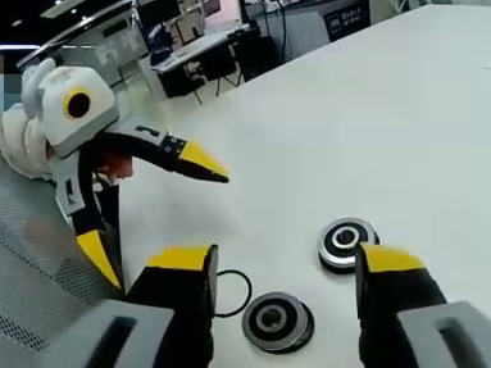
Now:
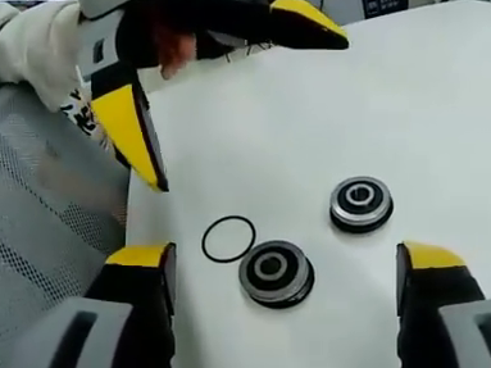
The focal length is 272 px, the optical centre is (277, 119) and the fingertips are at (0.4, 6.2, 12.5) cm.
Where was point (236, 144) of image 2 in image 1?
[220, 194]
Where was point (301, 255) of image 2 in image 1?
[299, 304]
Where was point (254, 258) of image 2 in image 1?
[254, 311]
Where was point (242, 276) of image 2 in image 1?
[246, 329]
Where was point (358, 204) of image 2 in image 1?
[345, 247]
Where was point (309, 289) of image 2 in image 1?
[310, 334]
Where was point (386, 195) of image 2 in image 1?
[370, 233]
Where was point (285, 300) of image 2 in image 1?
[288, 347]
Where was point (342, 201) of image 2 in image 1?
[330, 246]
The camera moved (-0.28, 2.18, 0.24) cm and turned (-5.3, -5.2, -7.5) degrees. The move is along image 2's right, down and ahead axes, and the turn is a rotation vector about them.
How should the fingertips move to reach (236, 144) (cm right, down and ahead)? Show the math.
Match in image 1: (220, 194)
Lens distortion: too large to triangulate
Depth by eye ≈ 30.0 cm
Right of the camera = (x - centre x) · depth / focal length = (236 - 277) · 30.0 / 272 = -4.5 cm
Down from the camera = (y - centre y) · depth / focal length = (144 - 119) · 30.0 / 272 = 2.8 cm
From the fingertips = (right, down, depth) - fingertips = (-4.5, 2.8, 30.0) - (0.4, 6.2, 12.5) = (-4.9, -3.4, 17.5) cm
Between the fingers? no
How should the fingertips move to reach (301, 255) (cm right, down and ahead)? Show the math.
Match in image 1: (299, 304)
Lens distortion: too large to triangulate
Depth by eye ≈ 14.4 cm
Right of the camera ≈ 1.4 cm
Down from the camera ≈ 8.0 cm
From the fingertips = (right, down, depth) - fingertips = (1.4, 8.0, 14.4) - (0.4, 6.2, 12.5) = (1.0, 1.8, 1.9) cm
Between the fingers? no
